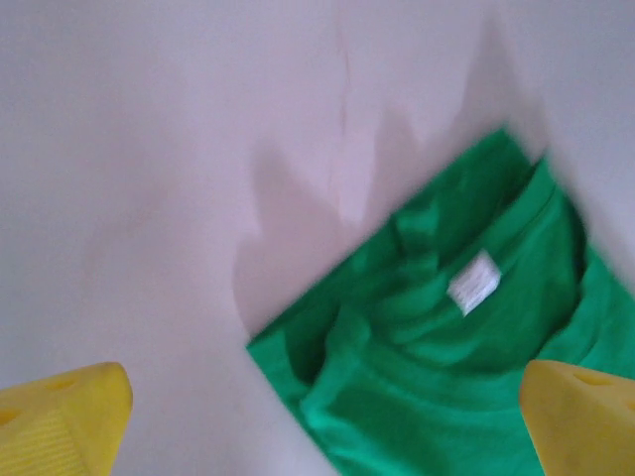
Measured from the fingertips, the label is 0.180 m away.
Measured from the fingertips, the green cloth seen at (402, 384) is 0.154 m away.
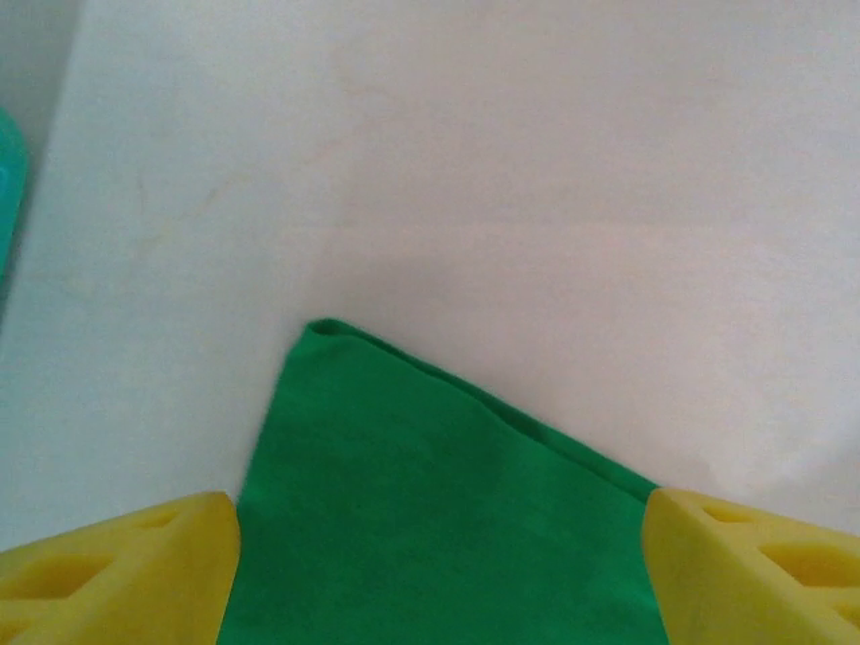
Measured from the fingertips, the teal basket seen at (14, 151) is 0.129 m away.
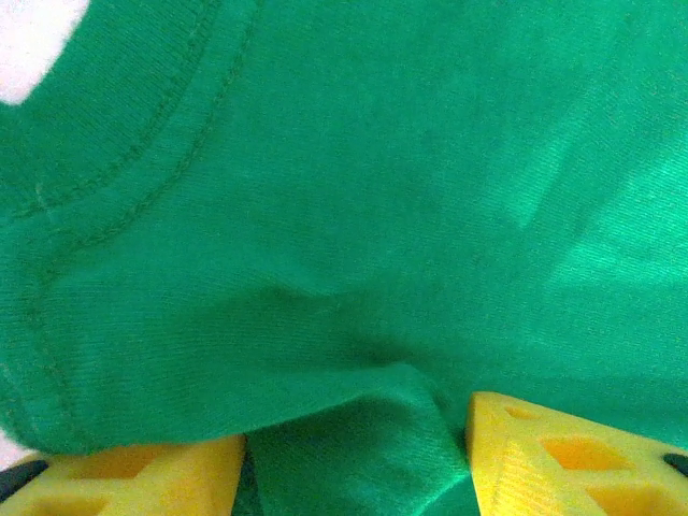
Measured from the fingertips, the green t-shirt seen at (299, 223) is 0.044 m away.
